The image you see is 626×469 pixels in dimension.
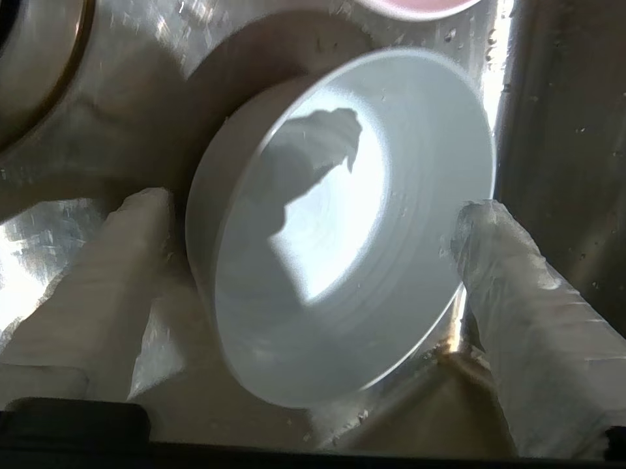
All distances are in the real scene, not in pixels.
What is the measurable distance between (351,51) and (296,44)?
0.026 meters

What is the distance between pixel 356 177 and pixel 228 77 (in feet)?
0.221

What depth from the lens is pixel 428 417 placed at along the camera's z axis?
0.278 meters

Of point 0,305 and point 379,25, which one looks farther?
point 379,25

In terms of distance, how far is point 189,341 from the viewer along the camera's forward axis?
6.52 inches

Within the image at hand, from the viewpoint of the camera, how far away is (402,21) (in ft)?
0.570

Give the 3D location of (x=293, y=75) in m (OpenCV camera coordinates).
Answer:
(-0.007, -0.058, 0.153)

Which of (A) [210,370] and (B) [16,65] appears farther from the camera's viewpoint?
(A) [210,370]

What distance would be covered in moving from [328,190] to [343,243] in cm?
2.8

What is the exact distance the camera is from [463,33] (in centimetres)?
19.7

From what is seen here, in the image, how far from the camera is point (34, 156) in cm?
11.4

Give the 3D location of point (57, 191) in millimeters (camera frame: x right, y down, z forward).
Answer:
(-78, -13, 120)

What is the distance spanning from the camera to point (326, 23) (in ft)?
0.505

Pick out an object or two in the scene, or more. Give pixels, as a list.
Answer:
- pale blue-white bowl (362, 273)
- pink cup (418, 6)

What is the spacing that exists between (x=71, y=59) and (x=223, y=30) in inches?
1.88

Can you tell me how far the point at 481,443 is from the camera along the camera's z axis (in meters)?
0.272

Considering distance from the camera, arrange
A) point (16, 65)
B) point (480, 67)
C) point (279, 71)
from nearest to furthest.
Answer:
1. point (16, 65)
2. point (279, 71)
3. point (480, 67)

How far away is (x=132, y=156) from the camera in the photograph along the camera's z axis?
130 millimetres
